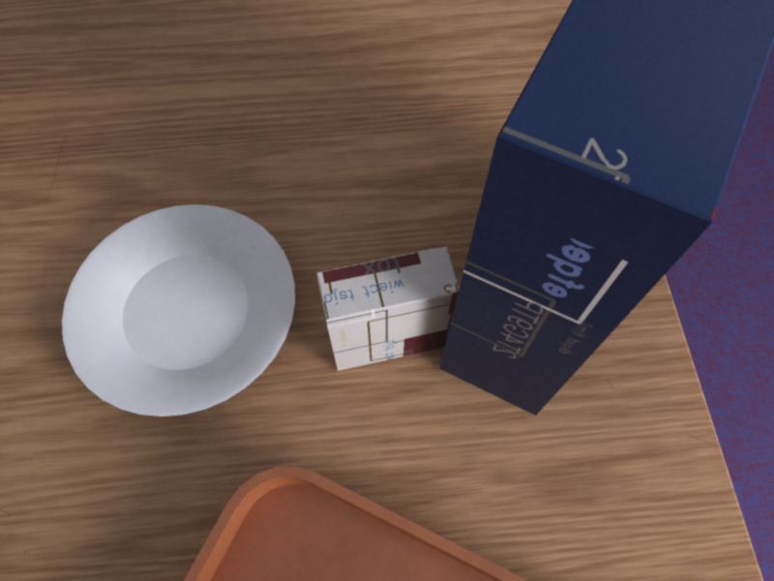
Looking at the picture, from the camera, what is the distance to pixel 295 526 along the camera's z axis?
33.5 cm

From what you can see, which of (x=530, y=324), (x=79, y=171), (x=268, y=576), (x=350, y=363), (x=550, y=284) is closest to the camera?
(x=550, y=284)

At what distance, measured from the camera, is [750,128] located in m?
1.282

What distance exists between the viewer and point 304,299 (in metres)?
0.396

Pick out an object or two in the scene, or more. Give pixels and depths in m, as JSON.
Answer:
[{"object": "box", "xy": [601, 182], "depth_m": 0.174}]

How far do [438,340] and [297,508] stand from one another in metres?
0.124

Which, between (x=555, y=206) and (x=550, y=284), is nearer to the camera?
(x=555, y=206)

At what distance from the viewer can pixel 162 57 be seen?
1.589 feet

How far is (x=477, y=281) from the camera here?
0.258 meters

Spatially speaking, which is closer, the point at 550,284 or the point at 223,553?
the point at 550,284

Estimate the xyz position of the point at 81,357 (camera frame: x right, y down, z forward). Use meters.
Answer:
(-0.180, 0.040, 0.363)

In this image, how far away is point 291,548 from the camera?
0.330 meters

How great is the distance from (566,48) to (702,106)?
0.144 feet

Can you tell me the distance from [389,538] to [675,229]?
233 mm

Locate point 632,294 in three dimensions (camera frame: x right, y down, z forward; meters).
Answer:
(0.085, 0.002, 0.212)

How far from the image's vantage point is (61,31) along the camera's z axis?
496mm

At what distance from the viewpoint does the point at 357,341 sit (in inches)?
13.27

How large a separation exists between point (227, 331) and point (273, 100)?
0.623 ft
